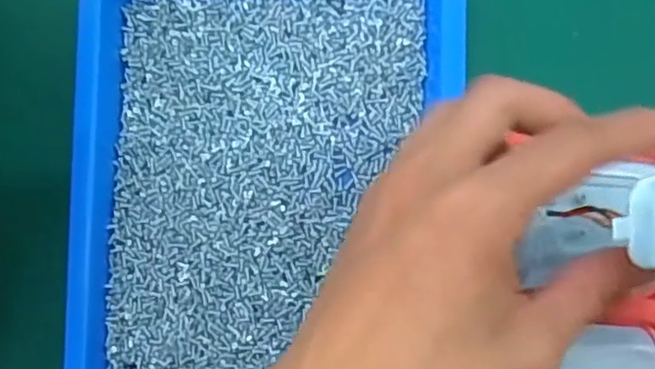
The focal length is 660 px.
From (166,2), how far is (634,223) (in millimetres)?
225

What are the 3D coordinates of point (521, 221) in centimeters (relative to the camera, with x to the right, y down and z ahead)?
(5.3, 1.0, 18.9)

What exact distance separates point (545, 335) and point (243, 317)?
144 mm

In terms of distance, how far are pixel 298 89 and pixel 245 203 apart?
59 mm

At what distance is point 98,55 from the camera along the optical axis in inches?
11.92

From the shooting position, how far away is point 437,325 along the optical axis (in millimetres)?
183

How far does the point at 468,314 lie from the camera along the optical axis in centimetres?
18.4

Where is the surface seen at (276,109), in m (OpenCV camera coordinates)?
(-0.024, -0.035, 0.314)

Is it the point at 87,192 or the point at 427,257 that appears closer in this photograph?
the point at 427,257

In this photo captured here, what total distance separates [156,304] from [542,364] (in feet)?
0.573

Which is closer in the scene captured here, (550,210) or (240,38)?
(550,210)

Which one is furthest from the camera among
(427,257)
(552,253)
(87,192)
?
(87,192)

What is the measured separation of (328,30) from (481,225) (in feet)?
0.528

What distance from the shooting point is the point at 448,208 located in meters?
0.185

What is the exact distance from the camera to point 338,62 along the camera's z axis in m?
0.314

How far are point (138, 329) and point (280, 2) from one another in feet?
0.548

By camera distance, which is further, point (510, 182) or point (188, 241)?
point (188, 241)

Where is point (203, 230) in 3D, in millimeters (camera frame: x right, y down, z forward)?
(-58, 21, 303)

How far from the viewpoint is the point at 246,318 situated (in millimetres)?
296

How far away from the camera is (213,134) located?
311 millimetres

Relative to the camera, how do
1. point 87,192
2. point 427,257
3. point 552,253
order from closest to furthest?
point 427,257, point 552,253, point 87,192

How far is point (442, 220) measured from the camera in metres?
0.186

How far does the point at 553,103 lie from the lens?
0.220 metres
